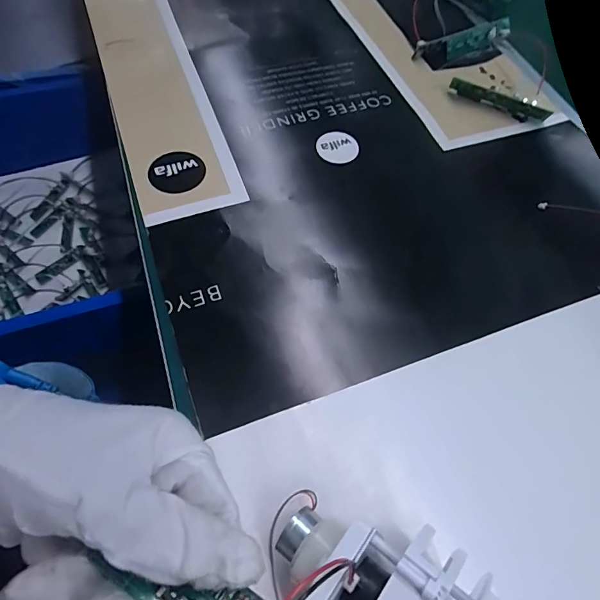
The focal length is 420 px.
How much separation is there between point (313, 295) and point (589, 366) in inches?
6.90

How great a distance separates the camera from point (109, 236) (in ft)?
2.151

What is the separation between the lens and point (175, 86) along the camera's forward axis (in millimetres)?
406

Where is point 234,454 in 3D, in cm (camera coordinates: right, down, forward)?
(-3.4, 8.0, 21.8)

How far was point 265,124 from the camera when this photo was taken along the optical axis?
1.128 feet

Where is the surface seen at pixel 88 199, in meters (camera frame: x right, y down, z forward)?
(-0.355, -0.169, 0.708)

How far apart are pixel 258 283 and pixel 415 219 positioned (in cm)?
12.6

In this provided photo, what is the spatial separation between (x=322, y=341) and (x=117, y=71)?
0.325 metres

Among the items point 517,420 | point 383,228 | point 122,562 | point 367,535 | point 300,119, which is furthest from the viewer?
point 300,119

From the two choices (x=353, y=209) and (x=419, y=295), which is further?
(x=353, y=209)

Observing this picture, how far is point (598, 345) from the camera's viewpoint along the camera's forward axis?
0.869 feet

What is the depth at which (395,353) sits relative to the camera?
0.253 m

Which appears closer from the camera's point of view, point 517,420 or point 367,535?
point 367,535

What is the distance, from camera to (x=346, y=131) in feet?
1.139

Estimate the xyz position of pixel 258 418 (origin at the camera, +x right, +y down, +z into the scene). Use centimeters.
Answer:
(-2.3, 6.4, 22.6)

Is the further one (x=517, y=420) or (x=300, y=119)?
(x=300, y=119)

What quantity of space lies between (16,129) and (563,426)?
0.807 meters

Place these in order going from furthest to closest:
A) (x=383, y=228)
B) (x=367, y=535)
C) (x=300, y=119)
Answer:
(x=300, y=119), (x=383, y=228), (x=367, y=535)

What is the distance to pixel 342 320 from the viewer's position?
263 mm

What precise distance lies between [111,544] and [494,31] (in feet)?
1.712

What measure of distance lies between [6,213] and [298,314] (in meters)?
0.659

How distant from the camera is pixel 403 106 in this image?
14.50 inches

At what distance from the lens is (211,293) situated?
26.8 cm
